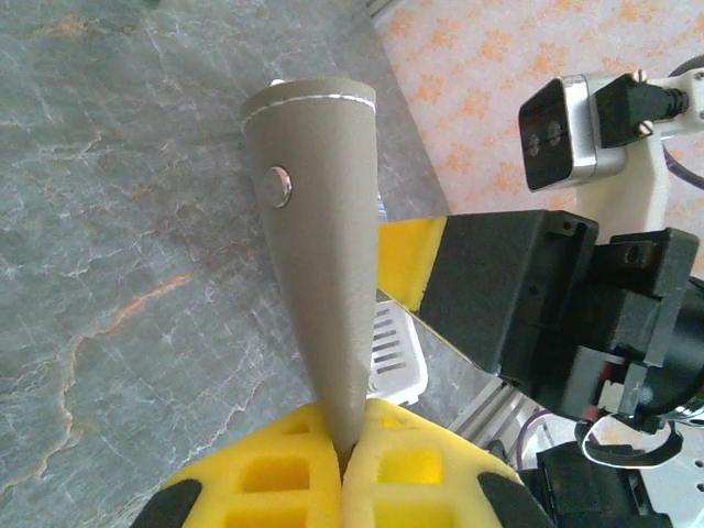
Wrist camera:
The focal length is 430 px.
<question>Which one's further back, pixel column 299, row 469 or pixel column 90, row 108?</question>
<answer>pixel column 90, row 108</answer>
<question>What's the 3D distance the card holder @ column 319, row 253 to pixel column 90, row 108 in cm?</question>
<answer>25.2</answer>
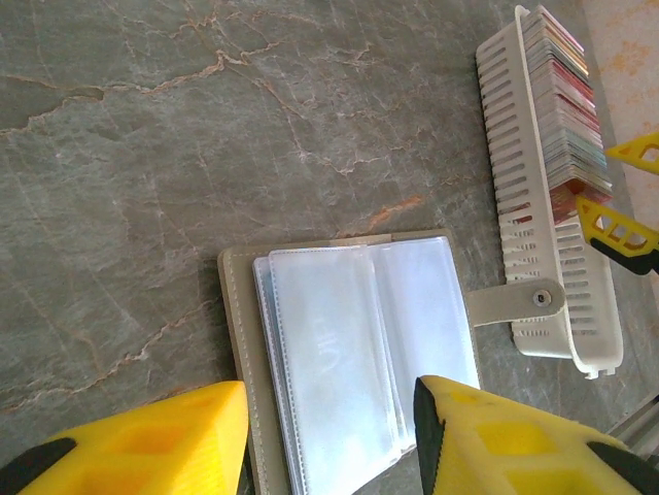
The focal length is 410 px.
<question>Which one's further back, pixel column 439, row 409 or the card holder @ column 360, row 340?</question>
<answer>card holder @ column 360, row 340</answer>
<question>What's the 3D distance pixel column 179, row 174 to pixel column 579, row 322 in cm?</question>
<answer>32.2</answer>
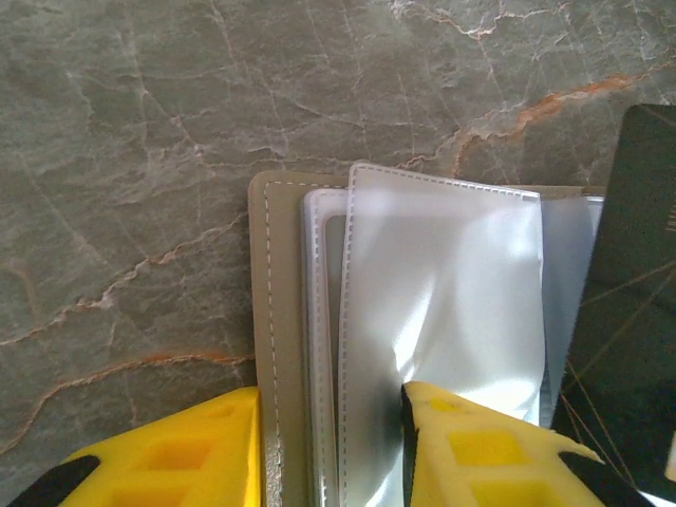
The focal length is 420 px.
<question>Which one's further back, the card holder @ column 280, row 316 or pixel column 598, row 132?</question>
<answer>pixel column 598, row 132</answer>
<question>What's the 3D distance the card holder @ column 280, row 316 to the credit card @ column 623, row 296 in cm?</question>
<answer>7.6</answer>
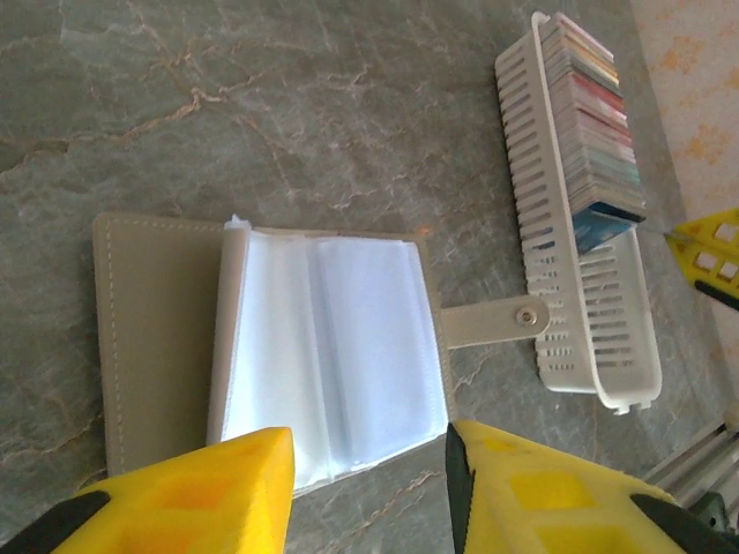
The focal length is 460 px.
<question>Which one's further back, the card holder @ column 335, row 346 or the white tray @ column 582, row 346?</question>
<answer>white tray</answer>
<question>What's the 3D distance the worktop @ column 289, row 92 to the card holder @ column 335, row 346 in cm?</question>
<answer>12.0</answer>
